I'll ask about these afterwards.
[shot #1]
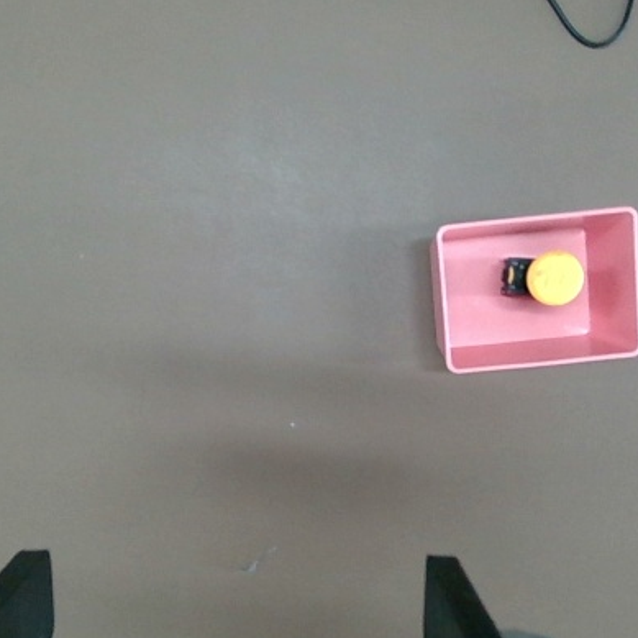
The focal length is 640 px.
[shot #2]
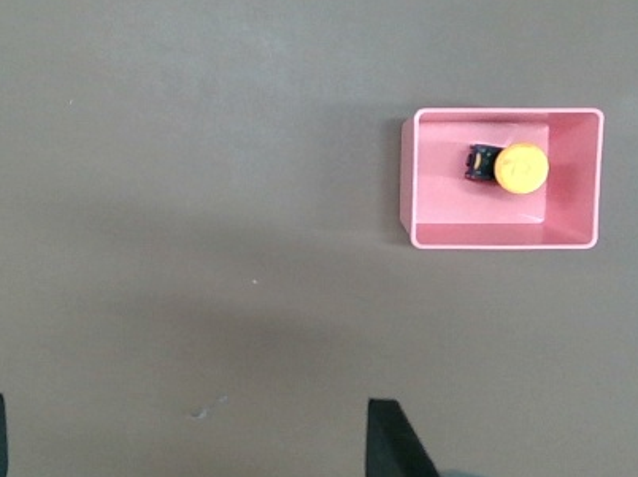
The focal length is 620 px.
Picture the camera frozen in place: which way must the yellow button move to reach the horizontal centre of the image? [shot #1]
left
